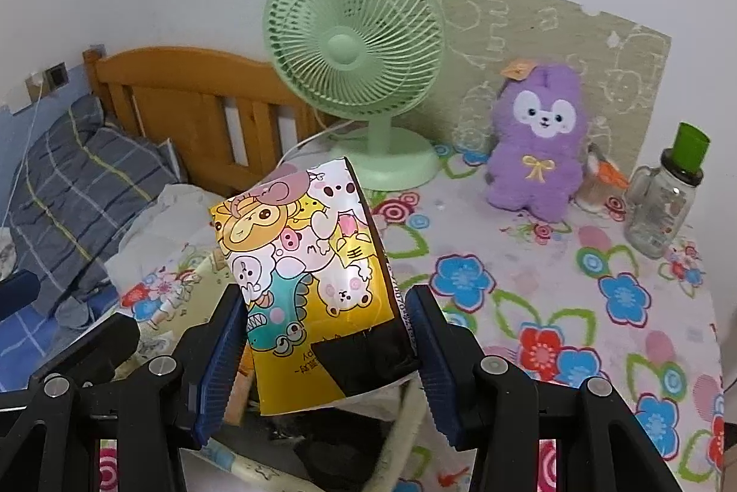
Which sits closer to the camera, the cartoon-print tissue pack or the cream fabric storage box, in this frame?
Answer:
the cartoon-print tissue pack
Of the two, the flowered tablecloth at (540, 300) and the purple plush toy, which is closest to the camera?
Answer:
the flowered tablecloth
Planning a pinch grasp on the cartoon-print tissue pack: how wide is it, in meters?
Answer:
around 0.043 meters
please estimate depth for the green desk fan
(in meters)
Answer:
around 0.377 meters
